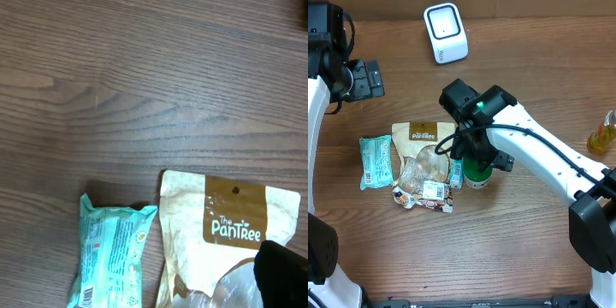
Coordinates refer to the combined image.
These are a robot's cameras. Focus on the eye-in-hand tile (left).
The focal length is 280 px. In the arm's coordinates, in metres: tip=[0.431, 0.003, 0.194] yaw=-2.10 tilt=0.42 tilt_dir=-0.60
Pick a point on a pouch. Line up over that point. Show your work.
Pouch: pixel (223, 235)
Where the gripper would land: (114, 179)
Error right in the picture ≈ 0.107 m
Error up in the picture ≈ -0.050 m
Picture right, in the arm's axes = (cos(yaw), sin(yaw)) = (cos(-2.10), sin(-2.10)) = (-0.505, -0.863)
Picture up, in the arm's axes = (-sin(yaw), cos(yaw)) = (0.863, -0.505)
Move = error right × picture right + error up × picture up = 0.107 × (-0.505, -0.863) + (-0.050) × (0.863, -0.505) = (-0.097, -0.067) m
New position = tip + move = (0.431, 0.003) + (-0.097, -0.067) = (0.334, -0.064) m
Length of the move = √((-0.097)² + (-0.067)²) = 0.118 m
Already lined up (within 0.02 m)? 0.118 ≥ 0.02, so no
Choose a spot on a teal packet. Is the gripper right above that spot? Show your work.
Teal packet: pixel (108, 252)
Where the gripper would land: (114, 179)
Error right in the picture ≈ -0.006 m
Error up in the picture ≈ -0.069 m
Picture right, in the arm's axes = (cos(yaw), sin(yaw)) = (cos(-2.10), sin(-2.10)) = (-0.505, -0.863)
Picture up, in the arm's axes = (-sin(yaw), cos(yaw)) = (0.863, -0.505)
Move = error right × picture right + error up × picture up = -0.006 × (-0.505, -0.863) + (-0.069) × (0.863, -0.505) = (-0.057, 0.040) m
New position = tip + move = (0.431, 0.003) + (-0.057, 0.040) = (0.374, 0.043) m
Length of the move = √((-0.057)² + 0.040²) = 0.070 m
Lined up (within 0.02 m)? 0.070 ≥ 0.02, so no
